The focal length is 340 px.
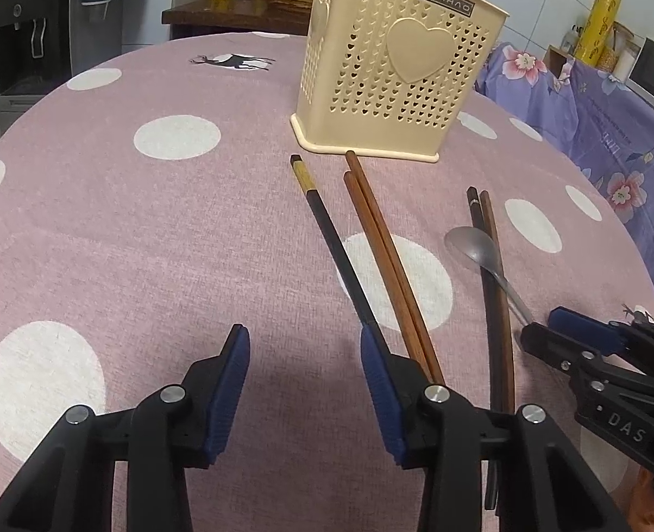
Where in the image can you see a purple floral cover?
(630,142)

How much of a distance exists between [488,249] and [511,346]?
2.88 inches

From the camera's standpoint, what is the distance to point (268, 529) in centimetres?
9.3

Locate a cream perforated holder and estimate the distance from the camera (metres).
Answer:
[391,61], 0.194 metres

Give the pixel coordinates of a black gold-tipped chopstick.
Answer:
(332, 235)

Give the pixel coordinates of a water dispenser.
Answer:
[27, 23]

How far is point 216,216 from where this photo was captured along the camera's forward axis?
18.1cm

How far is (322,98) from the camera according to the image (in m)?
0.21

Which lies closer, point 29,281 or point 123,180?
point 29,281

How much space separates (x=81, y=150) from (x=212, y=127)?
0.358ft

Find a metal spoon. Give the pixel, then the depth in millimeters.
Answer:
(467, 243), 219 millimeters

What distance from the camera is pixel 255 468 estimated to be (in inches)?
4.21

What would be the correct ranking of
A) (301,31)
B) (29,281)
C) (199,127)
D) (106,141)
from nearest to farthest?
(29,281) → (106,141) → (199,127) → (301,31)

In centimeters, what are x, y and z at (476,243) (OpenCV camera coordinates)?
(10.5, -1.4, 21.7)

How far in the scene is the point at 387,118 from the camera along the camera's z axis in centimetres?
23.7

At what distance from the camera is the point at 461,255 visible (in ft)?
0.69

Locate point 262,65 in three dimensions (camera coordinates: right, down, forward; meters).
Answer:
(-0.079, -0.251, 0.359)

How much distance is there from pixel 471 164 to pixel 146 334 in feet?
1.03

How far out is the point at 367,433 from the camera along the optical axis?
4.96 inches

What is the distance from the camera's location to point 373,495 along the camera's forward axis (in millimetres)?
109

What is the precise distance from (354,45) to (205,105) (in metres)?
0.15

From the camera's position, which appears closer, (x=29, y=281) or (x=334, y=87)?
(x=29, y=281)
